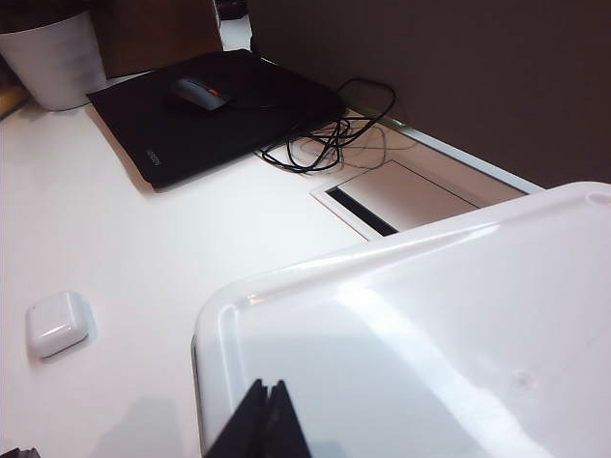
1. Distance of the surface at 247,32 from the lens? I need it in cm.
roughly 95.6 cm
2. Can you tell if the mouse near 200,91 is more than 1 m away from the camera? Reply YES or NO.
NO
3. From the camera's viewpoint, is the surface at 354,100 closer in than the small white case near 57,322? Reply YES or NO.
NO
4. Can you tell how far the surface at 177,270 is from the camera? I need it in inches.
roughly 16.1 in
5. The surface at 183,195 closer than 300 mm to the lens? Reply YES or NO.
NO
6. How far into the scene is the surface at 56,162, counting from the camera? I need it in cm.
roughly 60.5 cm
